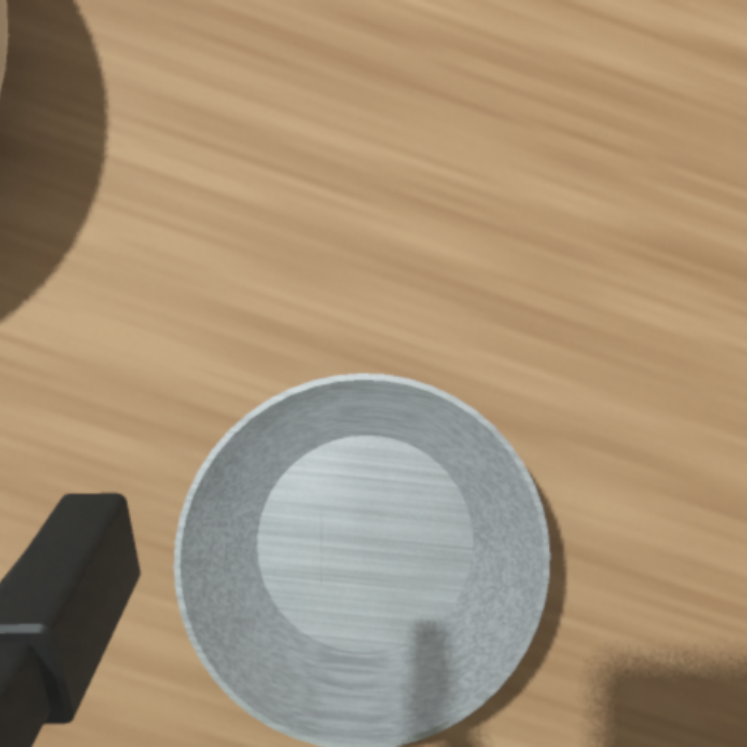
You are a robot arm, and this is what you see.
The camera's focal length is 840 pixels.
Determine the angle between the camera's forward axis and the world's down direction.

~1 degree

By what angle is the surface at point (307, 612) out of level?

~0 degrees

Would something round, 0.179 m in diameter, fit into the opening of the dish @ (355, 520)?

No

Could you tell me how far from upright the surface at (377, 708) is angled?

~32 degrees

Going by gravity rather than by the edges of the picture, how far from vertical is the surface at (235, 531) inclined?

~35 degrees

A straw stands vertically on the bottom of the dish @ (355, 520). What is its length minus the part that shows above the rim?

~0.023 m

